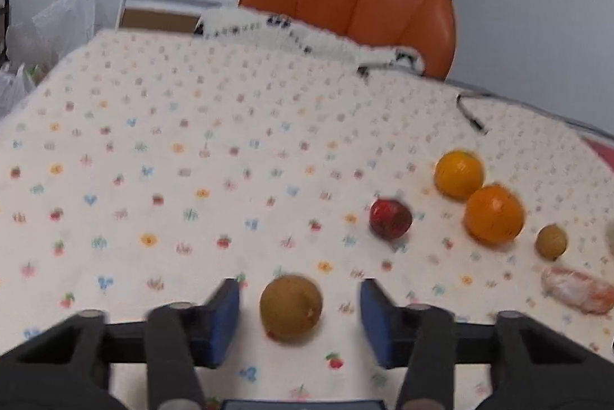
### For the brown round fruit at pixel (553, 239) and the brown-green fruit at pixel (292, 299), which is farther from the camera?
brown round fruit

### Is the breadth of the brown-green fruit at pixel (292, 299) smaller than 10 mm? Write 1 for yes and 0 for no.
0

### farther from camera: the yellowish fruit at pixel (460, 170) or the dark red fruit at pixel (388, 216)?
yellowish fruit

